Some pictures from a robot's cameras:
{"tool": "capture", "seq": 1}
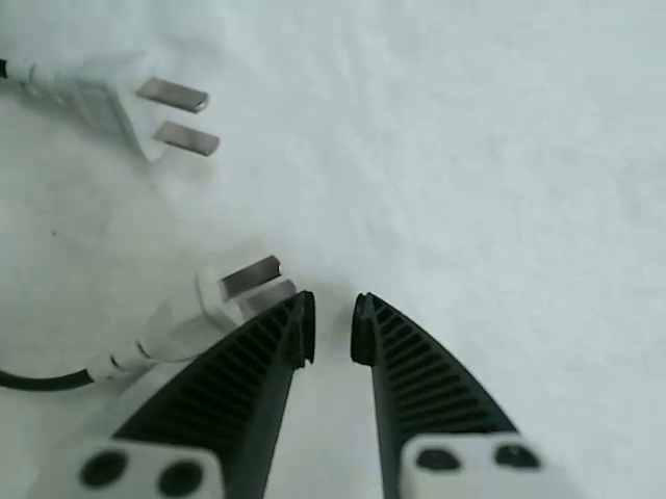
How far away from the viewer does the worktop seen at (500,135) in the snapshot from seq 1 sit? 5.6 inches.
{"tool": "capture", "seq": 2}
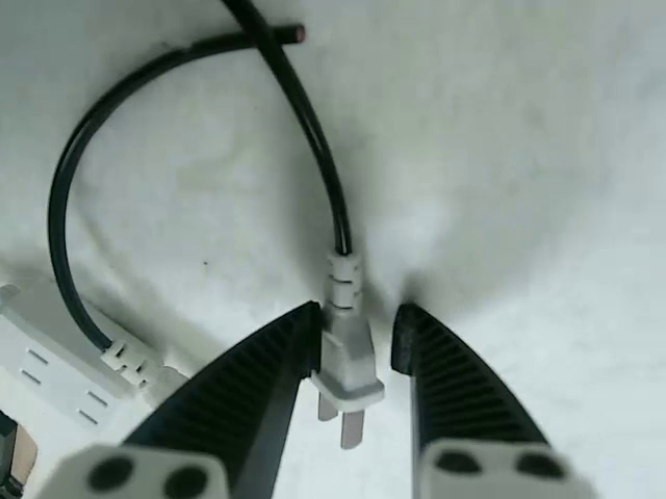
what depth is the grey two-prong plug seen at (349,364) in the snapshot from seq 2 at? 4.9 inches.
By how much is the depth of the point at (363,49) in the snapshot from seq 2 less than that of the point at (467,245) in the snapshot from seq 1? 1.8 inches.
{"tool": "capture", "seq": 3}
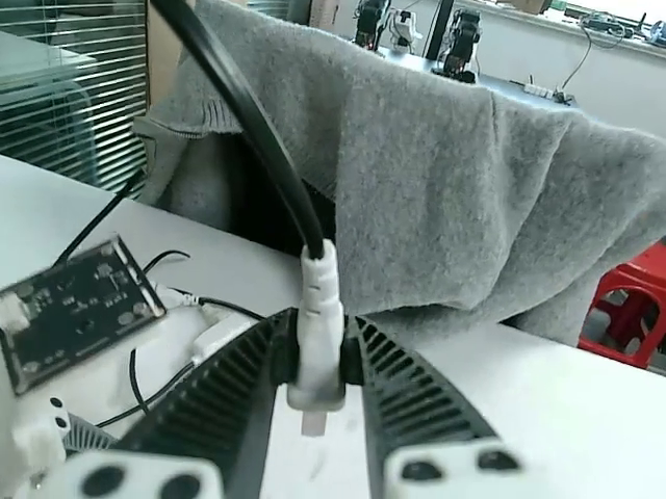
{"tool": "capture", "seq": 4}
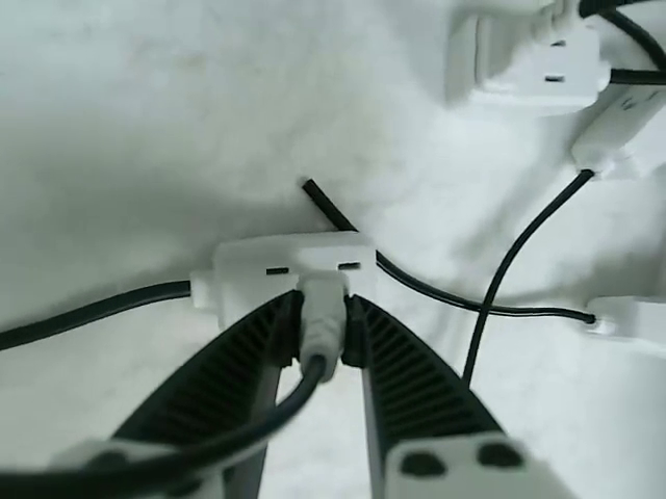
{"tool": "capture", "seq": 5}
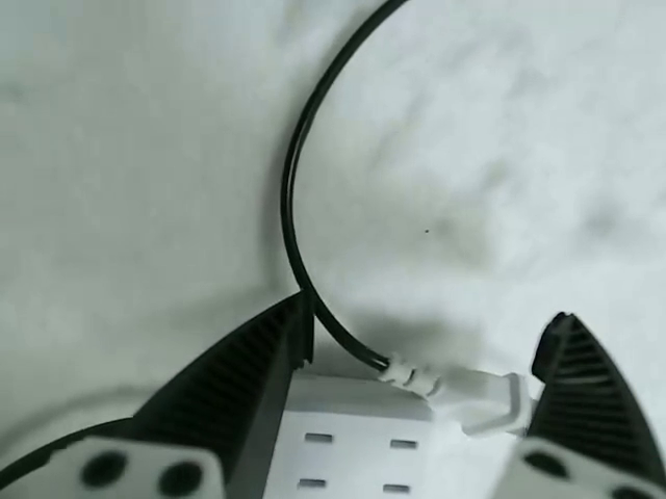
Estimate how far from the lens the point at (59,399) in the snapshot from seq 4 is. 5.5 inches.
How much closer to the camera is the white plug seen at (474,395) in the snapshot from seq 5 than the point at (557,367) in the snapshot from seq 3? 13.8 inches.
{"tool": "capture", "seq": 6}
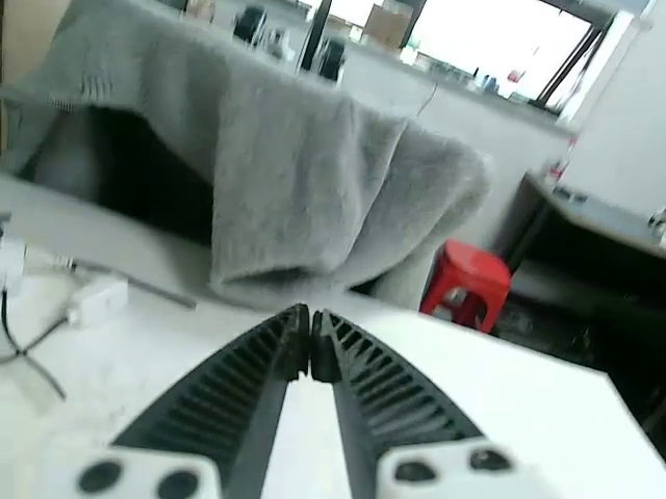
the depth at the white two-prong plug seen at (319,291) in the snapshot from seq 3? 4.6 inches.
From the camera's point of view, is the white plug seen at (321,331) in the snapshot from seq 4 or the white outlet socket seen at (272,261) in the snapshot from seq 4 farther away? The white outlet socket.
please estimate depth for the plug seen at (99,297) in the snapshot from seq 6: 16.1 inches.
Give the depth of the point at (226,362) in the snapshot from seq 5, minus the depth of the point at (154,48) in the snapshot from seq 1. -1.3 inches.
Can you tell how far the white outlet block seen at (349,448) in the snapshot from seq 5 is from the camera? 4.8 inches.
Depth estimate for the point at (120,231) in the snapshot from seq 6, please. 20.5 inches.
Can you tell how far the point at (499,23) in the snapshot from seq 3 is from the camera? 91.5 inches.
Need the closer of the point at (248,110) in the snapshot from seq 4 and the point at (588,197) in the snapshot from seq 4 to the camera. The point at (248,110) in the snapshot from seq 4.
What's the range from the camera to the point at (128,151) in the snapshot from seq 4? 5.6 inches.
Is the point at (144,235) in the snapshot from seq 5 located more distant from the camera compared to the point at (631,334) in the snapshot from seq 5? Nope.
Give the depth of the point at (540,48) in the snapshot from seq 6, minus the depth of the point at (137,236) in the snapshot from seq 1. 93.4 inches.
